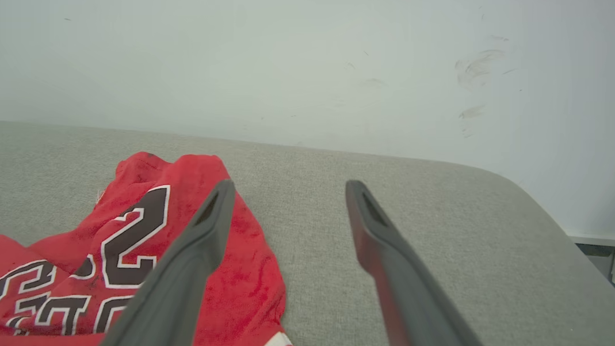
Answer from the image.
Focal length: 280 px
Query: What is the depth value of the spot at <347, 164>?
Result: 0.414 metres, roughly.
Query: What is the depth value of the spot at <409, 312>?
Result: 0.066 metres, roughly.
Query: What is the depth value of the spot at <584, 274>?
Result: 0.284 metres, roughly.
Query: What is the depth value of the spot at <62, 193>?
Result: 0.294 metres, roughly.
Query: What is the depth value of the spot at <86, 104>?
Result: 0.639 metres, roughly.
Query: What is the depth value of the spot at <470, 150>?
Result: 0.638 metres, roughly.
